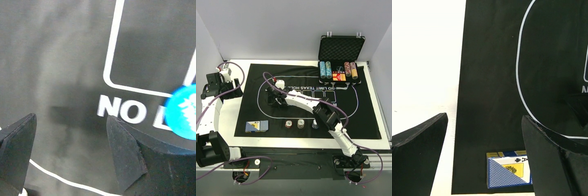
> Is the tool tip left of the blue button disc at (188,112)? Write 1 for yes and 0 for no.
1
